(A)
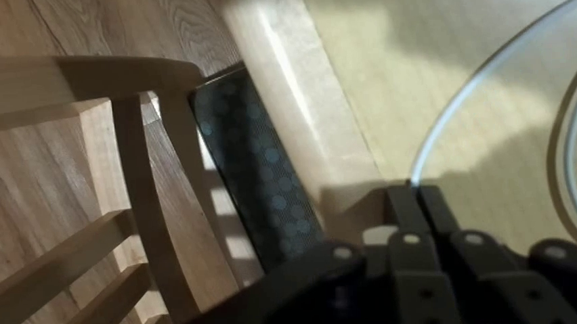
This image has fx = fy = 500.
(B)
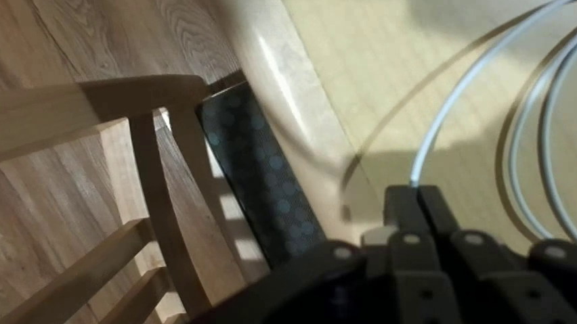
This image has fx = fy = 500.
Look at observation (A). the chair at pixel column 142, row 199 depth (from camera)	40.8 centimeters
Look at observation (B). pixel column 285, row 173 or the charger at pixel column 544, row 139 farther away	pixel column 285, row 173
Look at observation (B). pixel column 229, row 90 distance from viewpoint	52.9 centimeters
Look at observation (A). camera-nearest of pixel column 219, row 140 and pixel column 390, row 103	pixel column 390, row 103
